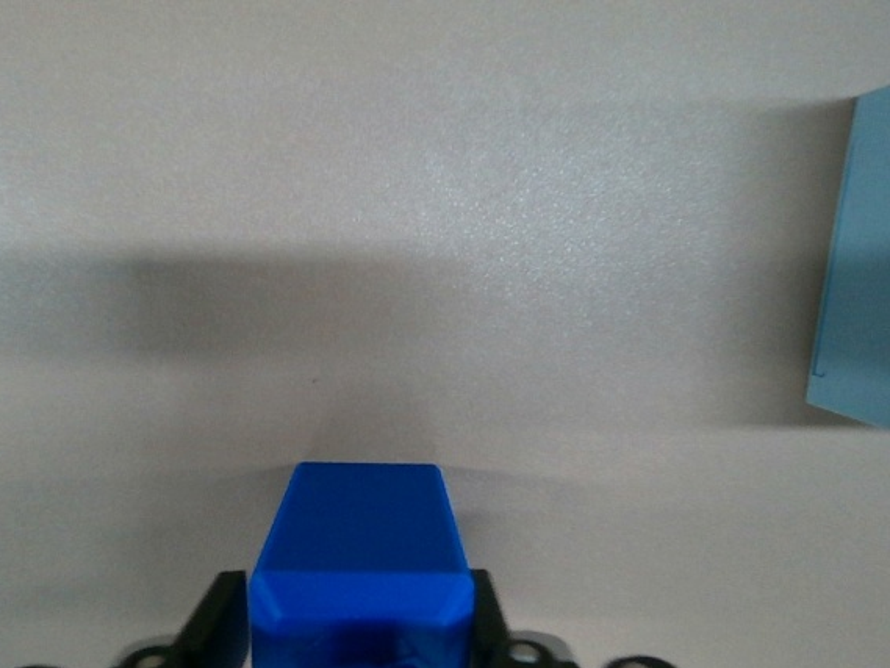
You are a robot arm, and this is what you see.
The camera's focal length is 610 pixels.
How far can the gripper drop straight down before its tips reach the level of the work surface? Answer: approx. 3.7 cm
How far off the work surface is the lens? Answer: approx. 17.9 cm
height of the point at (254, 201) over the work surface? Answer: approx. 0.0 cm
